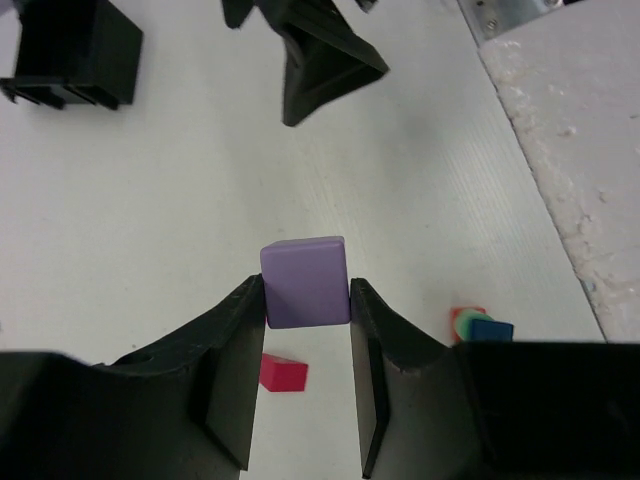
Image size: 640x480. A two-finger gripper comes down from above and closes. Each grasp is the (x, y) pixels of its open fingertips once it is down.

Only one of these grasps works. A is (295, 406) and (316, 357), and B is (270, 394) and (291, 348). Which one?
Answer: B

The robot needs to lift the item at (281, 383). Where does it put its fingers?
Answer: [[279, 397], [288, 349]]

